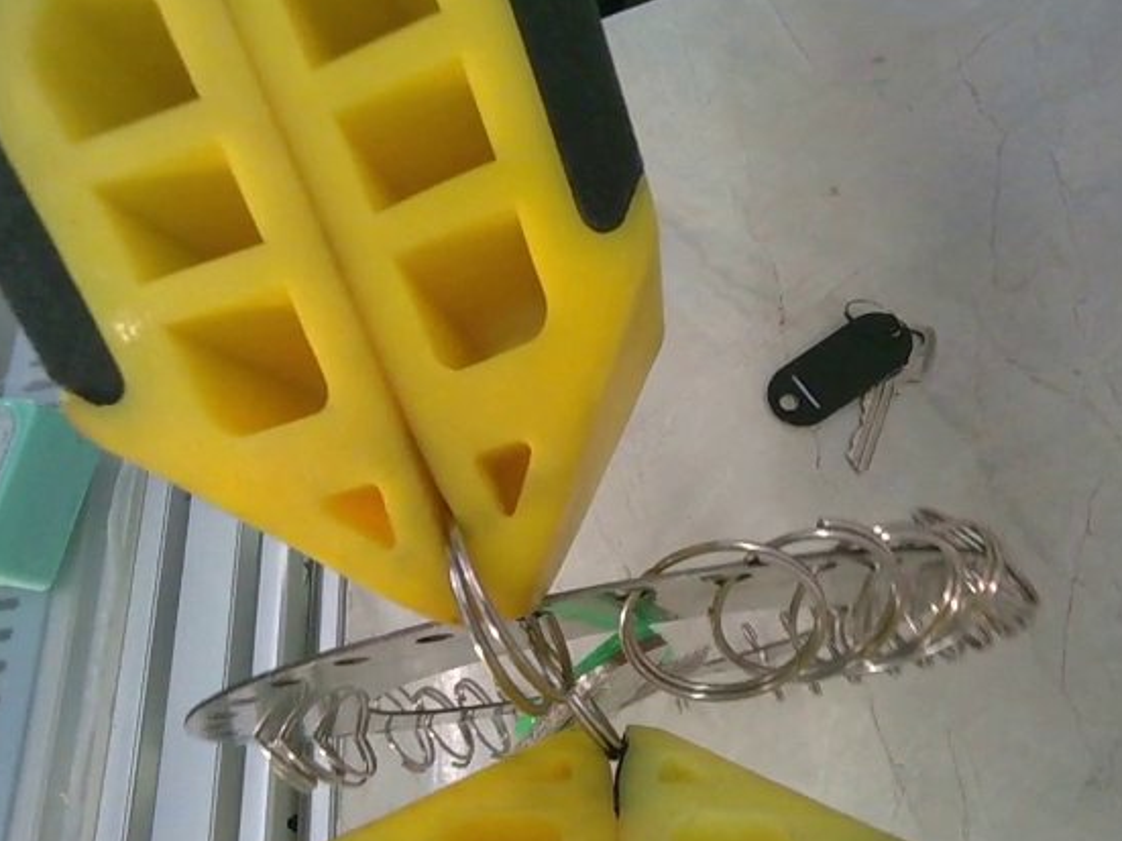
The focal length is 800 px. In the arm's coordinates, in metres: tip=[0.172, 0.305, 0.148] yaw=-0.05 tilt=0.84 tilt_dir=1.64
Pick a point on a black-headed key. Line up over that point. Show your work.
Black-headed key: at (844, 367)
Spot straight below the gripper: (683, 783)
Offset right in the picture ≈ 0.055 m
Offset up in the picture ≈ 0.121 m
Picture right, in the arm's axes = (cos(yaw), sin(yaw)) = (cos(-0.05), sin(-0.05)) = (0.999, -0.050)
Picture up, in the arm's axes = (-sin(yaw), cos(yaw)) = (0.050, 0.999)
Move = offset right · picture right + offset up · picture up = 0.055 · (0.999, -0.050) + 0.121 · (0.050, 0.999) = (0.061, 0.118) m
Goal = tip + move = (0.172, 0.305) + (0.061, 0.118) = (0.233, 0.423) m
Length of the move = √(0.061² + 0.118²) = 0.133 m
Lined up to begin with (within 0.02 m)? 0.133 ≥ 0.02, so no
